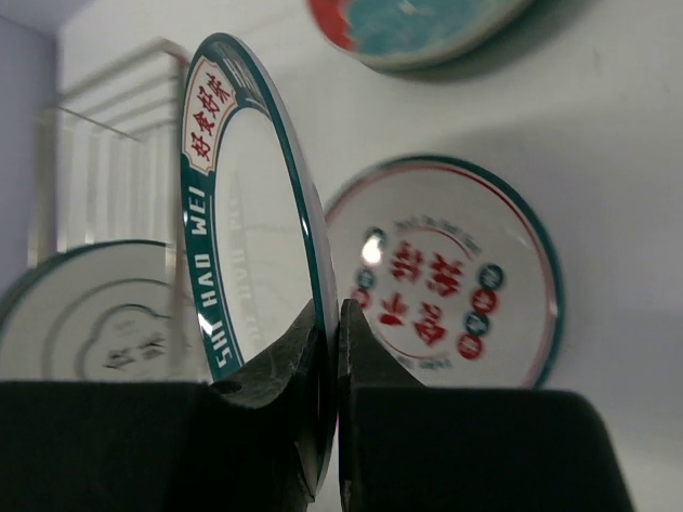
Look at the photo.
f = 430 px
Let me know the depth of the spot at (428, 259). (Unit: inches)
12.2
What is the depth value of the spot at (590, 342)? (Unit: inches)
9.8
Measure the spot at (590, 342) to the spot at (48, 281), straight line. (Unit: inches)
15.2
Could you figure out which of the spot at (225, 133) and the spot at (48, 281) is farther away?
spot at (48, 281)
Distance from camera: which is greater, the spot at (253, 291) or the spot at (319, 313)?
spot at (253, 291)
